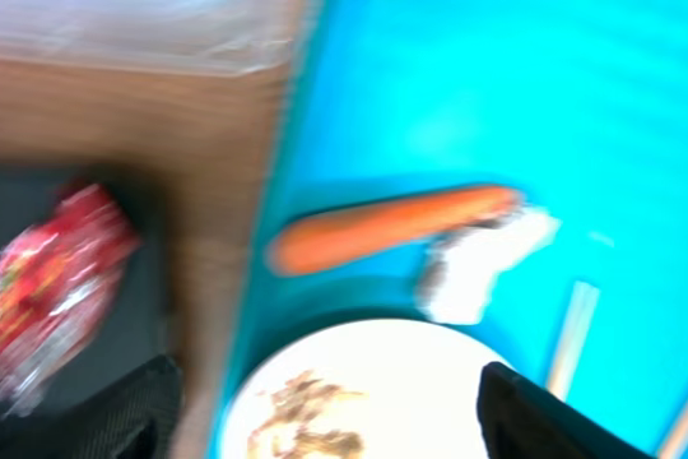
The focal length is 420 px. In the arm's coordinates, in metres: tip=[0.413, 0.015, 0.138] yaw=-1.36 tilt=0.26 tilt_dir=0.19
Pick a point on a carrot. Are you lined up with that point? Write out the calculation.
Carrot: pixel (335, 236)
Going straight down, the gripper lands at: (326, 255)
Error right in the image ≈ 0.004 m
Error up in the image ≈ 0.009 m
Image right, in the arm's axes = (cos(yaw), sin(yaw)) = (cos(-1.36), sin(-1.36)) = (0.209, -0.978)
Image up, in the arm's axes = (-sin(yaw), cos(yaw)) = (0.978, 0.209)
Move = error right * image right + error up * image up = 0.004 * (0.209, -0.978) + 0.009 * (0.978, 0.209) = (0.010, -0.002) m
Target = tip + move = (0.413, 0.015) + (0.010, -0.002) = (0.423, 0.013) m
Distance to move = sqrt(0.010^2 + (-0.002)^2) = 0.010 m
Lined up (within 0.02 m)? 0.010 < 0.02, so yes
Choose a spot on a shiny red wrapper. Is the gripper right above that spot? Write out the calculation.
Shiny red wrapper: pixel (41, 304)
Going straight down, the gripper lands at: (326, 255)
Error right in the image ≈ -0.149 m
Error up in the image ≈ -0.028 m
Image right, in the arm's axes = (cos(yaw), sin(yaw)) = (cos(-1.36), sin(-1.36)) = (0.209, -0.978)
Image up, in the arm's axes = (-sin(yaw), cos(yaw)) = (0.978, 0.209)
Move = error right * image right + error up * image up = -0.149 * (0.209, -0.978) + (-0.028) * (0.978, 0.209) = (-0.059, 0.140) m
Target = tip + move = (0.413, 0.015) + (-0.059, 0.140) = (0.354, 0.155) m
Distance to move = sqrt((-0.059)^2 + 0.140^2) = 0.152 m
Lined up (within 0.02 m)? 0.152 >= 0.02, so no
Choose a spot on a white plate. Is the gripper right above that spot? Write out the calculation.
White plate: pixel (407, 361)
Going straight down, the gripper lands at: (326, 255)
Error right in the image ≈ 0.046 m
Error up in the image ≈ -0.067 m
Image right, in the arm's axes = (cos(yaw), sin(yaw)) = (cos(-1.36), sin(-1.36)) = (0.209, -0.978)
Image up, in the arm's axes = (-sin(yaw), cos(yaw)) = (0.978, 0.209)
Move = error right * image right + error up * image up = 0.046 * (0.209, -0.978) + (-0.067) * (0.978, 0.209) = (-0.056, -0.059) m
Target = tip + move = (0.413, 0.015) + (-0.056, -0.059) = (0.357, -0.044) m
Distance to move = sqrt((-0.056)^2 + (-0.059)^2) = 0.081 m
Lined up (within 0.02 m)? 0.081 >= 0.02, so no
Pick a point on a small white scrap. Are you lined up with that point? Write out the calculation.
Small white scrap: pixel (477, 253)
Going straight down, the gripper lands at: (326, 255)
Error right in the image ≈ 0.079 m
Error up in the image ≈ -0.002 m
Image right, in the arm's axes = (cos(yaw), sin(yaw)) = (cos(-1.36), sin(-1.36)) = (0.209, -0.978)
Image up, in the arm's axes = (-sin(yaw), cos(yaw)) = (0.978, 0.209)
Move = error right * image right + error up * image up = 0.079 * (0.209, -0.978) + (-0.002) * (0.978, 0.209) = (0.015, -0.078) m
Target = tip + move = (0.413, 0.015) + (0.015, -0.078) = (0.428, -0.063) m
Distance to move = sqrt(0.015^2 + (-0.078)^2) = 0.079 m
Lined up (within 0.02 m)? 0.079 >= 0.02, so no
